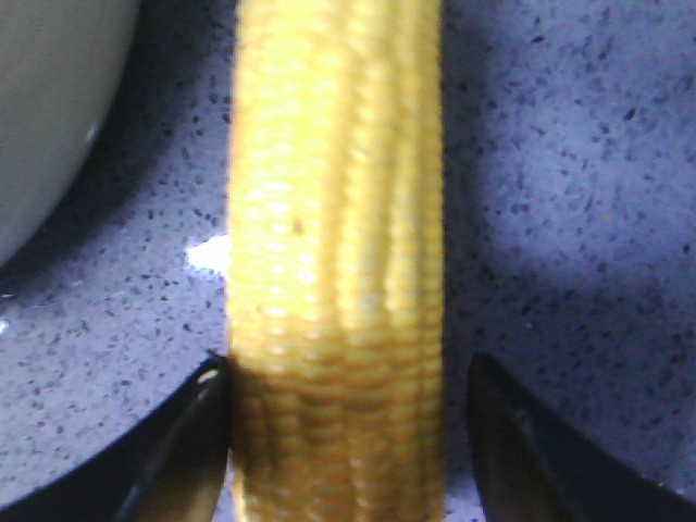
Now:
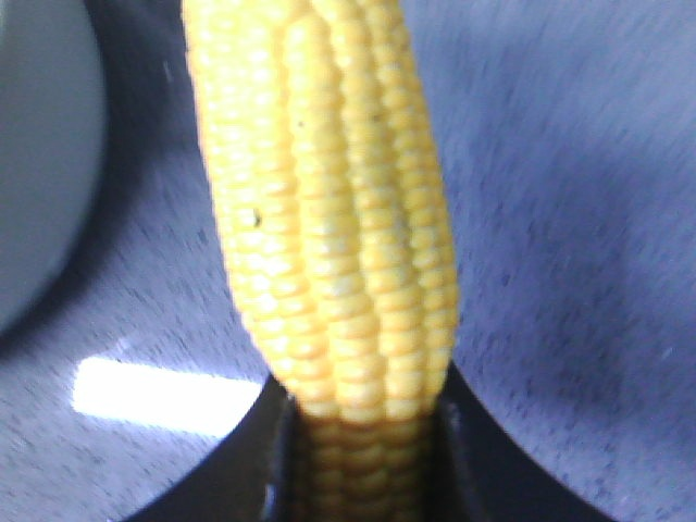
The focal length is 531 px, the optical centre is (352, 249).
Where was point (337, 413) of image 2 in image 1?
moved
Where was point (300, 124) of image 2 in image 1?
moved
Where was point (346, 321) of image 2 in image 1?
moved
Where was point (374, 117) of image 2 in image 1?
moved
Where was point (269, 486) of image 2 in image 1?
on the gripper
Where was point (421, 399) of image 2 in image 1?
moved
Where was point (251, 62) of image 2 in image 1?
moved
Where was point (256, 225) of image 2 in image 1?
moved
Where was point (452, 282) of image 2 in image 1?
moved
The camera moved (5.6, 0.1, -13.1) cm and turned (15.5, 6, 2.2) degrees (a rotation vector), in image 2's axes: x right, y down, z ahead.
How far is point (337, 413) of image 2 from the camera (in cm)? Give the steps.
Match in image 1: it moved, so can't triangulate
Estimated depth: about 8.8 cm
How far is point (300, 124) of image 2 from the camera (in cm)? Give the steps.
Match in image 1: it moved, so can't triangulate
Estimated depth: about 8.6 cm
